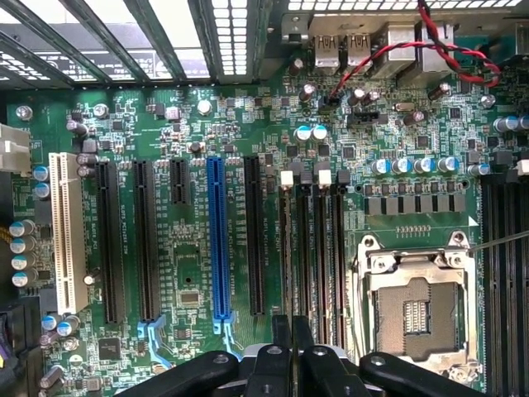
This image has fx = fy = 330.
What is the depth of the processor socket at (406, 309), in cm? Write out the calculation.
Physical span ~ 7.7 cm
Opposite edges: (353, 312), (476, 306)
Span in pixels = sqrt((476 - 353)**2 + (312 - 306)**2) = 123 px
Depth = focal length * physical span / span in pixels = 330 * 7.7 / 123 = 20.7 cm
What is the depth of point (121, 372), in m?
0.19
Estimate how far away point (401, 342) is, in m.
0.19
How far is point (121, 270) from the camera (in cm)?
18.5
